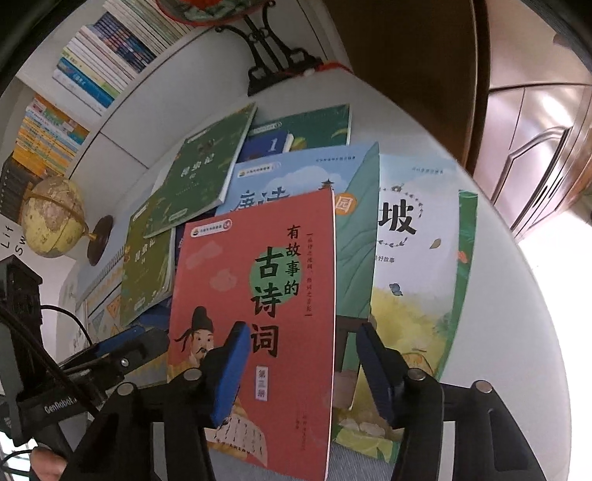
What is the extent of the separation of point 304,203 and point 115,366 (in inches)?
7.23

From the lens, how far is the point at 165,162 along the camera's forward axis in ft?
1.470

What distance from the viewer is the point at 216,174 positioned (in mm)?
270

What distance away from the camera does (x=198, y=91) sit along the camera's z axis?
39.2 centimetres

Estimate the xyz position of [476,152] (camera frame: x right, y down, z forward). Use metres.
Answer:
(0.203, -0.107, 0.203)

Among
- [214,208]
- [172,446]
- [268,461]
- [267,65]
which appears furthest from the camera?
[267,65]

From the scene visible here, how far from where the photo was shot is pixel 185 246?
23.9 cm

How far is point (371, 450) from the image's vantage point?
112mm

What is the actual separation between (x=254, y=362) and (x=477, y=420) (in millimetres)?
152

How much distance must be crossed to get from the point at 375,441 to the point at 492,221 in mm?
192

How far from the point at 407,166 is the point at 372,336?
0.158 m

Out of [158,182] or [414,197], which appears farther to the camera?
[158,182]

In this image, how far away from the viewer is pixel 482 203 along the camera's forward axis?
0.515ft

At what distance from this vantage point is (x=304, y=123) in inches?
10.88

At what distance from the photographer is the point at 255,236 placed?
203mm

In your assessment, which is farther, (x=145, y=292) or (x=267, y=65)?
(x=267, y=65)

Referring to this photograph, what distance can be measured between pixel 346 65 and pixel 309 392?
22.42 inches

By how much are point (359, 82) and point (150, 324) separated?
44.1 centimetres

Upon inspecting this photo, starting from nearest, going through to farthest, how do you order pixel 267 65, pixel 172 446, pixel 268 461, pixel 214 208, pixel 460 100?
1. pixel 172 446
2. pixel 268 461
3. pixel 460 100
4. pixel 214 208
5. pixel 267 65

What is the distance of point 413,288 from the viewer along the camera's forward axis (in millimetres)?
148

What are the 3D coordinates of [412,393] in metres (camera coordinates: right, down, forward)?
(0.039, 0.049, 0.060)

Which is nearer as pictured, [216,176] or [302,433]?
[302,433]

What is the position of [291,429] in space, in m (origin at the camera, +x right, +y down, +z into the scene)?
(-0.004, 0.131, 0.129)
